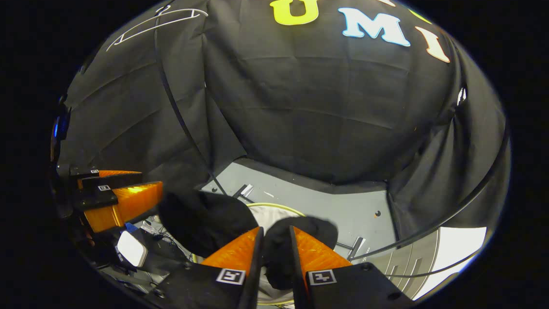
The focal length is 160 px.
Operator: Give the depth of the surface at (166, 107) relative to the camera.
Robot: 29.4 in.
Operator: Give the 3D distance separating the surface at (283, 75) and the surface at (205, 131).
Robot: Estimated: 26.9 in.
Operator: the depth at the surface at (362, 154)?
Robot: 32.0 in from the camera.
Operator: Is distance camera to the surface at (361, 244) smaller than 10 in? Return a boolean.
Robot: false
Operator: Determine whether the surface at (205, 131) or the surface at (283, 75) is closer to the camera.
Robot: The nearer one is the surface at (283, 75).
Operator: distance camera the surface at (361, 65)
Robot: 21.8 in, roughly.
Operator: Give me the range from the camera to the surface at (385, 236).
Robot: The surface at (385, 236) sits about 22.9 in away.
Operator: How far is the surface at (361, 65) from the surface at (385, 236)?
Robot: Close to 40.3 in.
